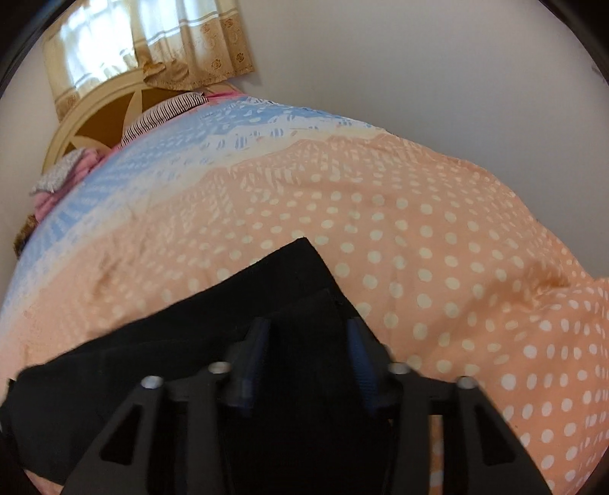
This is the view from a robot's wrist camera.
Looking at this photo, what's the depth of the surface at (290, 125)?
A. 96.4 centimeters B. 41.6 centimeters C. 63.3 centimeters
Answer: B. 41.6 centimeters
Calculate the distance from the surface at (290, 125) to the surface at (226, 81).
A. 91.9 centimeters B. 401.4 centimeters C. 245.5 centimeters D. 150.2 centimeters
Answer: D. 150.2 centimeters
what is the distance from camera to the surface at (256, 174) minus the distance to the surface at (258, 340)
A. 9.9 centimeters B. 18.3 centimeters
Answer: B. 18.3 centimeters
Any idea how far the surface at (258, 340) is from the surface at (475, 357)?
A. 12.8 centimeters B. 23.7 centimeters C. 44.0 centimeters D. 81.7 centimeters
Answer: A. 12.8 centimeters
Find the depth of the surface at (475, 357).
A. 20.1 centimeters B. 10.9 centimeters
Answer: B. 10.9 centimeters
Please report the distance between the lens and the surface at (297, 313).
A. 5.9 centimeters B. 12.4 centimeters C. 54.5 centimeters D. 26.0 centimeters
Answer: B. 12.4 centimeters
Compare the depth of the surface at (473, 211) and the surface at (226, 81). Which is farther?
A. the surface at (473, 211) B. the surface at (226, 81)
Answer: B. the surface at (226, 81)
